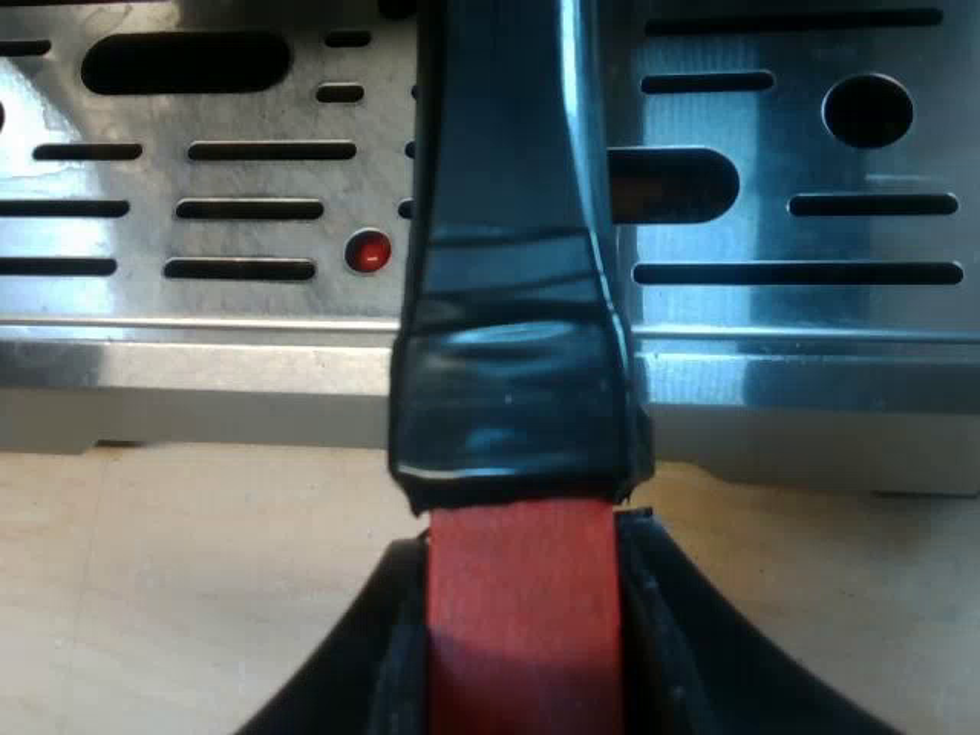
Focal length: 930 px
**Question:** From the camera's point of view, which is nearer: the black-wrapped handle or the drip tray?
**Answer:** The black-wrapped handle.

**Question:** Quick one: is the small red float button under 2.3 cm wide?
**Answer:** Yep.

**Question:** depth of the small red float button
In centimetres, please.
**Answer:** 21.8 cm.

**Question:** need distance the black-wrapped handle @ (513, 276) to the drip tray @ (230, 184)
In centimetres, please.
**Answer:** 13.9 cm.

